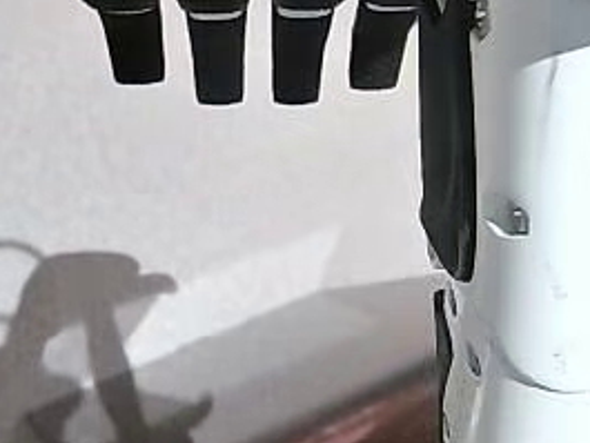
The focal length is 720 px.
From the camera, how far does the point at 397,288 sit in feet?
2.259

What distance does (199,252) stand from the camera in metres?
0.629

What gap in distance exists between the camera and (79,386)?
56.4 centimetres

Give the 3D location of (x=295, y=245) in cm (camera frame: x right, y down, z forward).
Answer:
(-0.1, 2.1, 66.3)

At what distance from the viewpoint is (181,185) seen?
2.097ft

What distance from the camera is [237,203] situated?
0.654 meters

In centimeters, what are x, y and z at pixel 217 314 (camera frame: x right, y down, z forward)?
(-6.6, 7.8, 61.9)

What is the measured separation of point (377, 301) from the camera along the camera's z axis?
2.222 feet

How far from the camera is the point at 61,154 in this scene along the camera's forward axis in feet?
1.995

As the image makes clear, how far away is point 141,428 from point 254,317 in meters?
0.128

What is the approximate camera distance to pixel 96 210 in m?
0.607

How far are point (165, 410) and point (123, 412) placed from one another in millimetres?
33

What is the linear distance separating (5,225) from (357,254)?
12.22 inches

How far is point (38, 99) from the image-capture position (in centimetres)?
61.4

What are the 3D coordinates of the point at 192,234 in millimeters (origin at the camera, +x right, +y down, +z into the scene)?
(-90, 11, 631)

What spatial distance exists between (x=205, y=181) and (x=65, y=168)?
0.122 m
